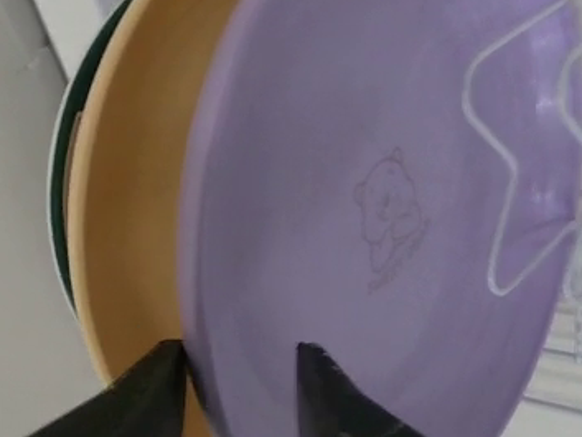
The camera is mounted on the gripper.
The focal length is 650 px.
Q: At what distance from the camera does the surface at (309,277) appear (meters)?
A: 0.16 meters.
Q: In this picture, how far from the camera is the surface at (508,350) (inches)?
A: 9 inches.
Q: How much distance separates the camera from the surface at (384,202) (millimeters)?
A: 184 millimeters.
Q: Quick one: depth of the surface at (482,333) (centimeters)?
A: 22 centimeters.
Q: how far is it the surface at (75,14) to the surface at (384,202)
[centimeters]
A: 31 centimeters.
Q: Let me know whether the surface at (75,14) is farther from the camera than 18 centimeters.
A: Yes.
